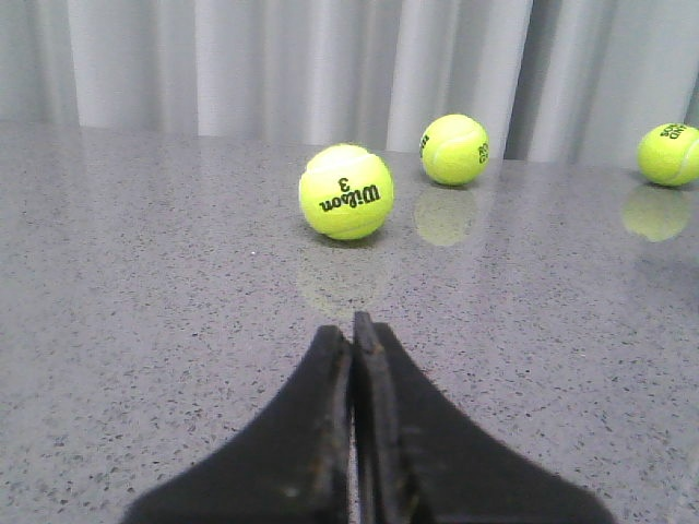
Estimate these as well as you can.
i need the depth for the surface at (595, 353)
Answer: It's roughly 28.2 centimeters from the lens.
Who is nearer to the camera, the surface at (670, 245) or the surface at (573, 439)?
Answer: That's the surface at (573, 439).
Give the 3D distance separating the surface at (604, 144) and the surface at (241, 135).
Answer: My estimate is 45.9 centimeters.
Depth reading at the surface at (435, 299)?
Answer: 32.3 centimeters or so.
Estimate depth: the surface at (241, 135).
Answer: Roughly 67.9 centimeters.
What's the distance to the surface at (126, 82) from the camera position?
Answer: 65.3 centimeters or so.
